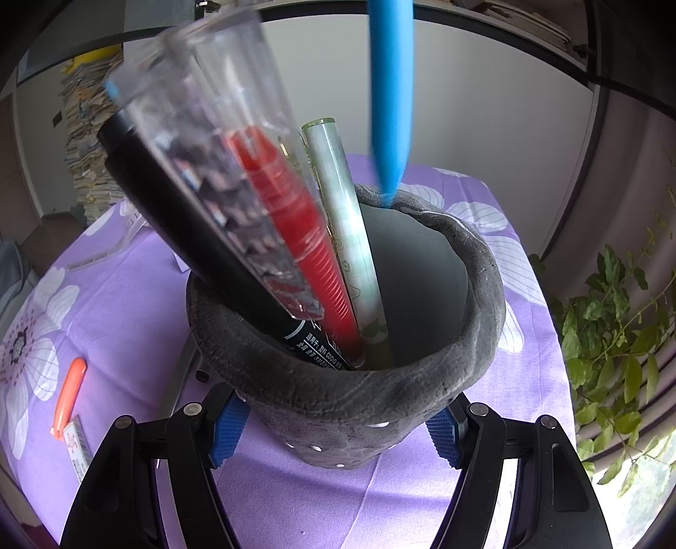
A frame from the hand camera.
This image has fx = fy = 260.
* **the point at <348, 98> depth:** 477 millimeters.
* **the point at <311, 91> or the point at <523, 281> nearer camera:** The point at <523, 281>.
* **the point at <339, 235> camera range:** 70 millimeters.
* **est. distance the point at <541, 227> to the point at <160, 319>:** 865 millimeters.
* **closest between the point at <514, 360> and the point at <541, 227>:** The point at <514, 360>.
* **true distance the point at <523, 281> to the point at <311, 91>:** 580 millimeters.
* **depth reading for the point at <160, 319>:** 157 millimeters.
